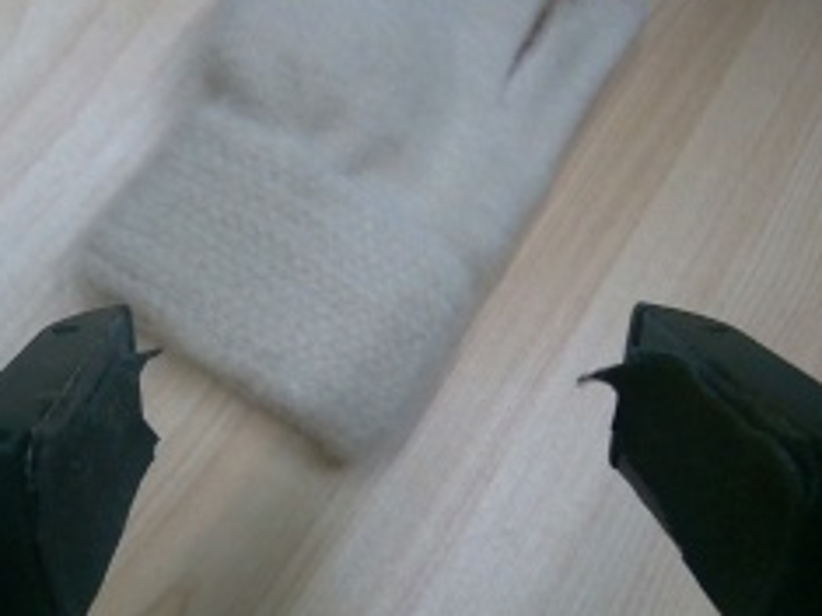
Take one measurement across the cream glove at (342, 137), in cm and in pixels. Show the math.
Real span ~ 8.5 cm
Endpoints: (200, 57), (516, 236)
Span in pixels = sqrt((516 - 200)**2 + (236 - 57)**2) = 363 px
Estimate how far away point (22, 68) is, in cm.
17.7
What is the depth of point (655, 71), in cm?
22.1
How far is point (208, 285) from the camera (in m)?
0.156
